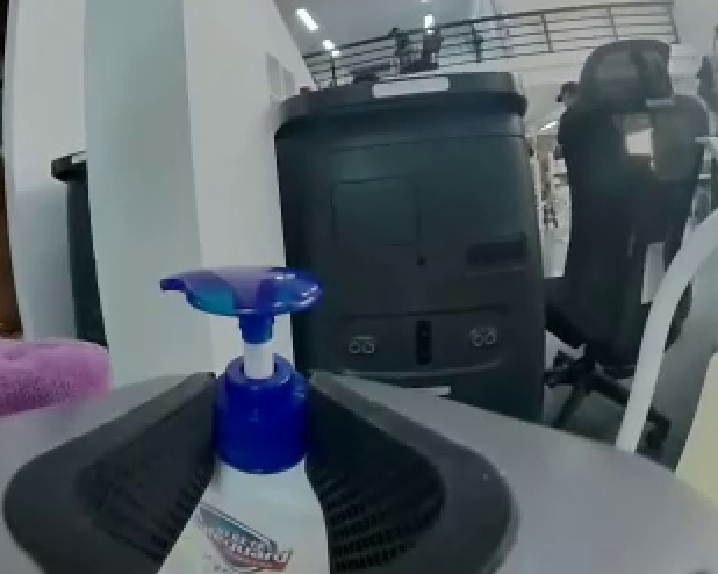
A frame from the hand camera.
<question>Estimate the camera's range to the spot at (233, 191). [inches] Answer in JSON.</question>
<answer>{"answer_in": 17.2}</answer>
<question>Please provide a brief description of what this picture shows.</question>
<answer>A white pump bottle with a blue top stands between two black gripper fingers at a grey tabletop, with a purple cloth to the left and a large dark bin and a black office chair in the background.</answer>
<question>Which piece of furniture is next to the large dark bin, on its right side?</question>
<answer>A black office chair is next to the bin.</answer>
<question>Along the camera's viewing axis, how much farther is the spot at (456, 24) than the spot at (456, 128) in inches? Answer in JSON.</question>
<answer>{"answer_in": 157.3}</answer>
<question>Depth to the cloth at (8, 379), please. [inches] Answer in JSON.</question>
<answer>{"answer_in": 3.0}</answer>
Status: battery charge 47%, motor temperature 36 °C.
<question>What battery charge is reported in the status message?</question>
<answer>47%</answer>
